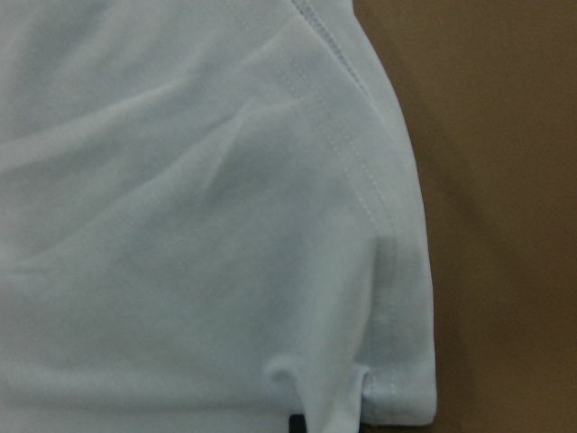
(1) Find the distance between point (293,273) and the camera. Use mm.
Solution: approx. 156 millimetres
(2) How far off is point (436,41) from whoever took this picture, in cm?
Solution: approx. 15.8 centimetres
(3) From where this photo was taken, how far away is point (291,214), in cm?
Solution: approx. 15.9 centimetres
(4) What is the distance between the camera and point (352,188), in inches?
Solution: approx. 6.0 inches
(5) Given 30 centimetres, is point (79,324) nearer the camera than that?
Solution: yes
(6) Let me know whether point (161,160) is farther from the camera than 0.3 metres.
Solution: no
